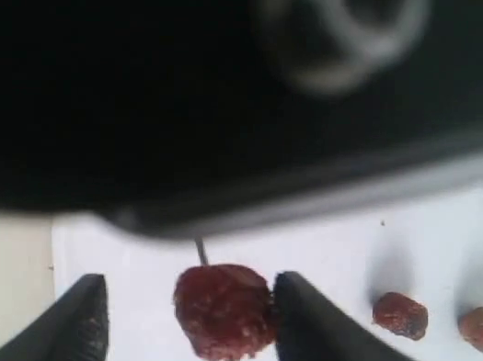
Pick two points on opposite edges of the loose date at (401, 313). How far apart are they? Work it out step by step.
True size ≈ 2.1 cm
Edge pixels: (392, 332), (410, 298)
Apparent size = √((410 - 392)² + (332 - 298)²) = 38 px
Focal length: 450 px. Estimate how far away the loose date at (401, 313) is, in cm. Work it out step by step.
Distance = focal length × true size / apparent size = 450 × 2.1 / 38 = 24.9 cm
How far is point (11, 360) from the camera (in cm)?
7.7
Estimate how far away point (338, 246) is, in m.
0.26
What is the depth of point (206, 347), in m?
0.12
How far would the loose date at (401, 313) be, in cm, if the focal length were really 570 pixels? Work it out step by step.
Distance = focal length × true size / apparent size = 570 × 2.1 / 38 = 31.5 cm
